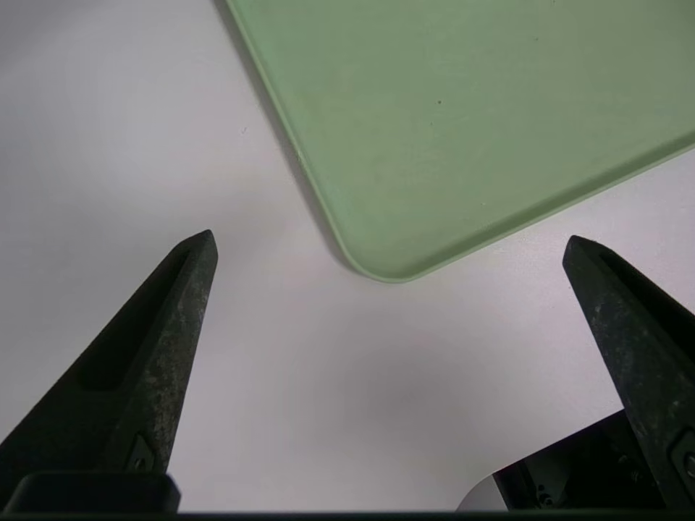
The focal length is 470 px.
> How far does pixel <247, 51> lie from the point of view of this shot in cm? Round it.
27 centimeters
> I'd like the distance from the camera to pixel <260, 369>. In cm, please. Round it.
28 centimeters
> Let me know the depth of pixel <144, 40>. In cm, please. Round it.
26 centimeters
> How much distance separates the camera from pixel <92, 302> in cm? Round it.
27 centimeters
